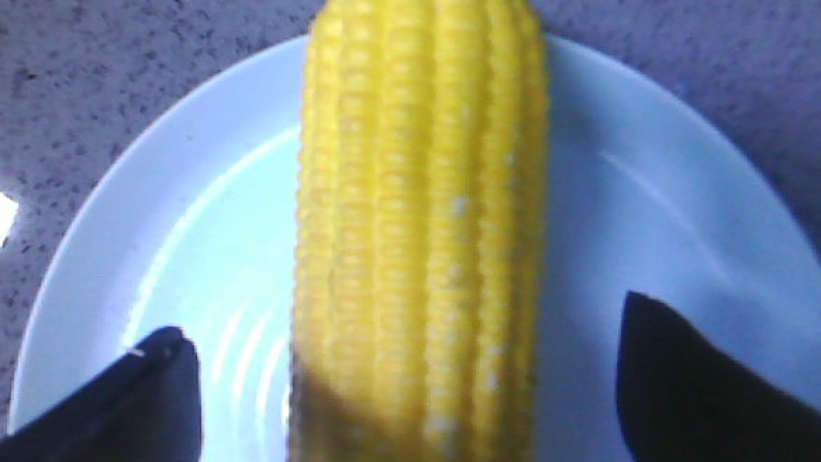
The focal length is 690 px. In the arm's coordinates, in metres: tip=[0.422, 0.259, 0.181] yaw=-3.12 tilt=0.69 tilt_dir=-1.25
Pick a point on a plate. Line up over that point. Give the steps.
Plate: pixel (180, 240)
Where the gripper would land: (417, 372)
Error right in the picture: about -0.072 m
Error up in the picture: about 0.036 m
Picture right, in the arm's axes = (cos(yaw), sin(yaw)) = (cos(-3.12), sin(-3.12)) = (-1.000, -0.022)
Picture up, in the arm's axes = (-sin(yaw), cos(yaw)) = (0.022, -1.000)
Move = error right * picture right + error up * picture up = -0.072 * (-1.000, -0.022) + 0.036 * (0.022, -1.000) = (0.073, -0.034) m
Goal = tip + move = (0.422, 0.259) + (0.073, -0.034) = (0.495, 0.225) m
Length of the move = sqrt(0.073^2 + (-0.034)^2) = 0.081 m
Lined up already (within 0.02 m)? 0.081 >= 0.02, so no
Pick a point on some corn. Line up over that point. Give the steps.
Corn: pixel (424, 120)
Where the gripper would land: (417, 372)
Error right in the picture: about 0.005 m
Error up in the picture: about 0.042 m
Picture right, in the arm's axes = (cos(yaw), sin(yaw)) = (cos(-3.12), sin(-3.12)) = (-1.000, -0.022)
Picture up, in the arm's axes = (-sin(yaw), cos(yaw)) = (0.022, -1.000)
Move = error right * picture right + error up * picture up = 0.005 * (-1.000, -0.022) + 0.042 * (0.022, -1.000) = (-0.004, -0.042) m
Goal = tip + move = (0.422, 0.259) + (-0.004, -0.042) = (0.418, 0.217) m
Length of the move = sqrt((-0.004)^2 + (-0.042)^2) = 0.042 m
Lined up already (within 0.02 m)? 0.042 >= 0.02, so no
